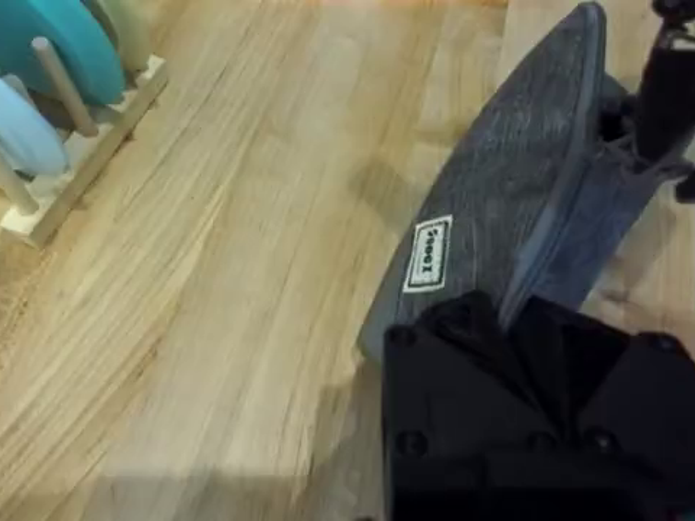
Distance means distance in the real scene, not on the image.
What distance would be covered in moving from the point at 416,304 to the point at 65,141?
0.637 feet

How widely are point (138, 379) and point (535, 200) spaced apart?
185 mm

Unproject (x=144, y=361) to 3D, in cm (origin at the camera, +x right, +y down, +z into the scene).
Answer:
(-9.1, 4.5, 24.1)

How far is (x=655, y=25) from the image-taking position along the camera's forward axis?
0.415 meters

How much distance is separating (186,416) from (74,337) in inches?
2.46

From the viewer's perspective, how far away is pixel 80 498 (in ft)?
0.697

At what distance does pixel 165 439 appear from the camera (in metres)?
0.226

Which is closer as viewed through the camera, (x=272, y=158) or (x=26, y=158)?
(x=26, y=158)

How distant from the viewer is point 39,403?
22.7cm

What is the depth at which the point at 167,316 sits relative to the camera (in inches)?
9.91

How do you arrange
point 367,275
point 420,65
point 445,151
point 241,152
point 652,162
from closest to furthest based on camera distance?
point 652,162
point 367,275
point 241,152
point 445,151
point 420,65

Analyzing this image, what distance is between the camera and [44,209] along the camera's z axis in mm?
253

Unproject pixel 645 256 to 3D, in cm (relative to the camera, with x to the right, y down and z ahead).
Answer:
(17.7, -0.2, 30.5)

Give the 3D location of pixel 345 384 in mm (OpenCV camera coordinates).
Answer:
(-1, 58, 247)

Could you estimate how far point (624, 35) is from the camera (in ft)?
1.323

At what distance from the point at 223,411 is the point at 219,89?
0.192 m

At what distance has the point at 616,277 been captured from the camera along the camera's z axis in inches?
11.63

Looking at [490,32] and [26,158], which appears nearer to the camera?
[26,158]

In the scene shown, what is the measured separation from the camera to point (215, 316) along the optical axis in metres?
0.255

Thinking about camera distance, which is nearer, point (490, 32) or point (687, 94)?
point (687, 94)

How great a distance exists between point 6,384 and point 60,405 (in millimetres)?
25

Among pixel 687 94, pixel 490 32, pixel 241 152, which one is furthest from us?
pixel 490 32

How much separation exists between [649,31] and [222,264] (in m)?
0.381
